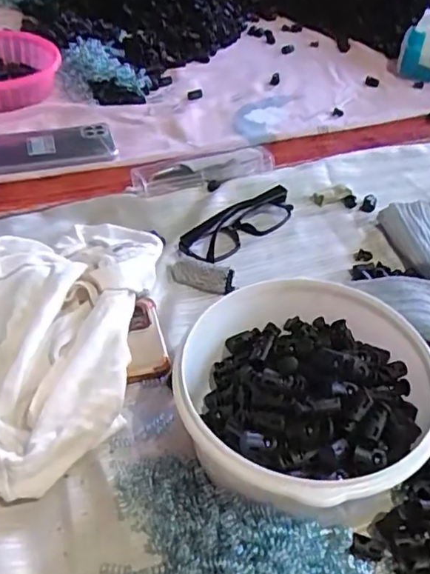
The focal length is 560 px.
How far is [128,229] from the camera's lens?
0.547 meters

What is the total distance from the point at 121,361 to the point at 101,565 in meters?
0.131

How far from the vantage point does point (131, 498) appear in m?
0.355

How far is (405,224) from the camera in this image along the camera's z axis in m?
0.530

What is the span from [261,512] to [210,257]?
27.7 cm

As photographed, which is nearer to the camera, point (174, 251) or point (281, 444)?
point (281, 444)

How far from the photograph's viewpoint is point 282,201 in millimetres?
591

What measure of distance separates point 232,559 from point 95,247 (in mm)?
301

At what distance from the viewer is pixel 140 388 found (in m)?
0.426

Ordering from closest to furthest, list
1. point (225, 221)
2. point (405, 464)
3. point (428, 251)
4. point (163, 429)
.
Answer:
point (405, 464)
point (163, 429)
point (428, 251)
point (225, 221)

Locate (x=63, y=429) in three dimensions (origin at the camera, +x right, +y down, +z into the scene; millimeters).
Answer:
(-97, 91, 359)

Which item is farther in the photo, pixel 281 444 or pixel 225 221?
pixel 225 221

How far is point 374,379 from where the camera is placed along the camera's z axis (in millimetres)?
361

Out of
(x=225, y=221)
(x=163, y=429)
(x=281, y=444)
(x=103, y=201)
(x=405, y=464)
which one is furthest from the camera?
(x=103, y=201)

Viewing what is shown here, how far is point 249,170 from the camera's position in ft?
2.134

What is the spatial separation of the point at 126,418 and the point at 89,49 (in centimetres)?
81.1

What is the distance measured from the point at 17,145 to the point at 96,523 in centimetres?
57.3

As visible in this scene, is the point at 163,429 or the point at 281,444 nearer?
the point at 281,444

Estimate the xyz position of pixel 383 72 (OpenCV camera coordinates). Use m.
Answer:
(0.270, -0.342, 0.889)

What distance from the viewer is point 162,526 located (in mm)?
340

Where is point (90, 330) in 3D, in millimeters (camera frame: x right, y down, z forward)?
(-90, 32, 408)

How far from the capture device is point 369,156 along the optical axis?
69.6cm

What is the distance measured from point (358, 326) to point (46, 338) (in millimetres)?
228
